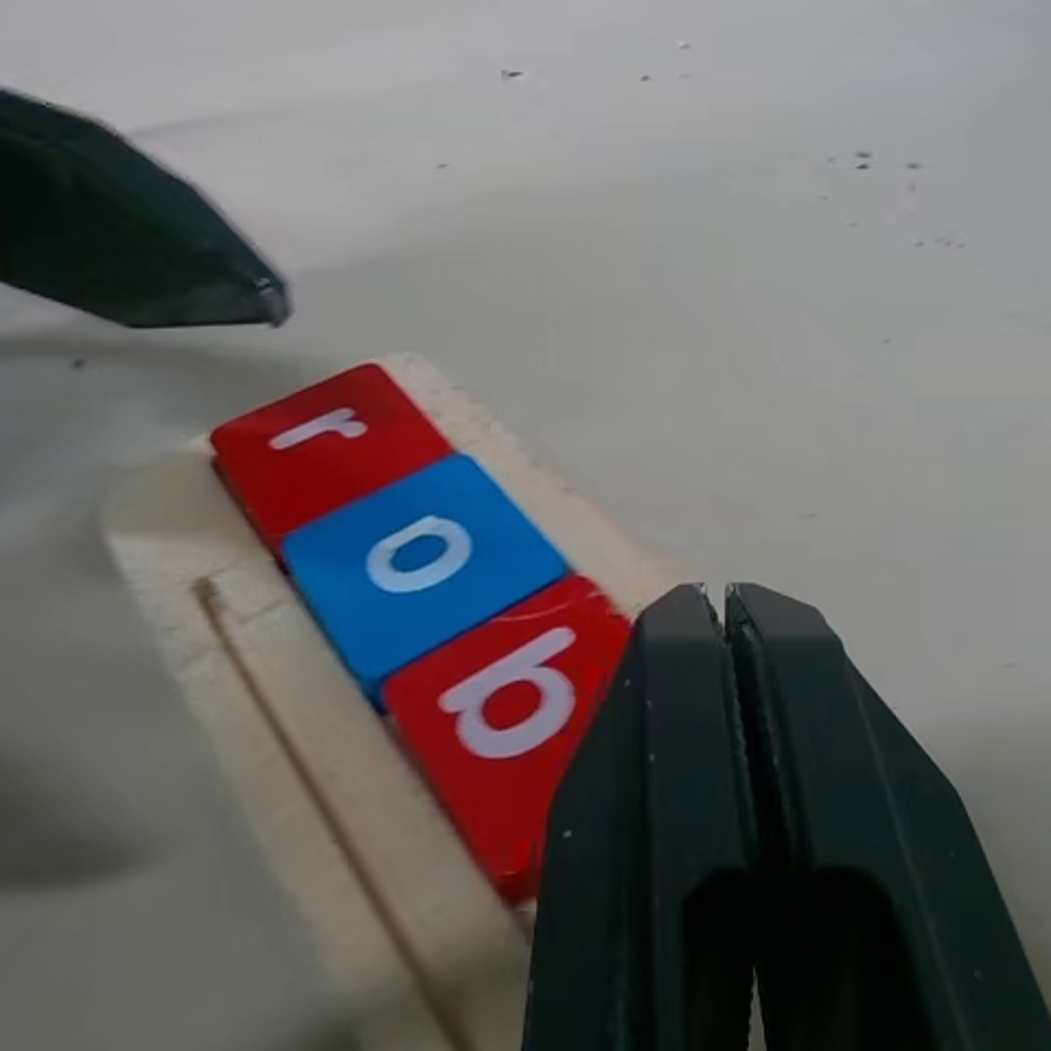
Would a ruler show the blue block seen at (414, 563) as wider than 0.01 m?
Yep.

